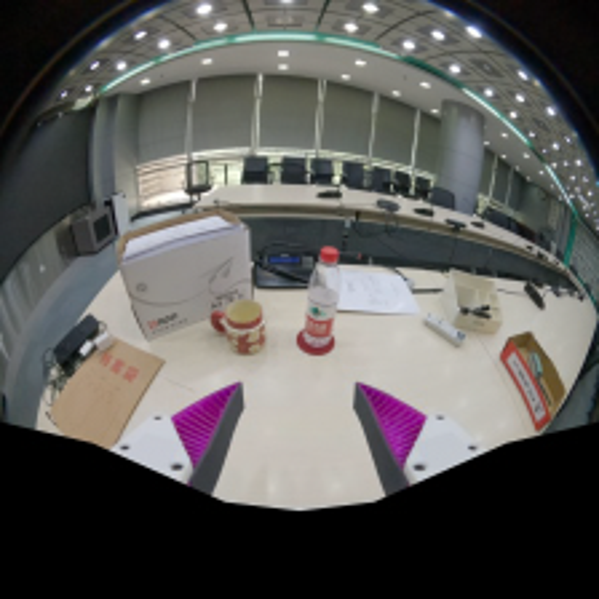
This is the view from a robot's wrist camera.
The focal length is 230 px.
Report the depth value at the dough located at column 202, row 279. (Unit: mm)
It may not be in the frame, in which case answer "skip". skip
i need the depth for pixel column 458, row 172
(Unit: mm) 3090 mm
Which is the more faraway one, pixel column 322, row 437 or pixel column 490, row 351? Pixel column 490, row 351
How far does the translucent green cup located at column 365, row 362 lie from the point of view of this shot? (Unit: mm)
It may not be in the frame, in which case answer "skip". skip
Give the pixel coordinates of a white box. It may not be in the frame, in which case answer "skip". column 185, row 271
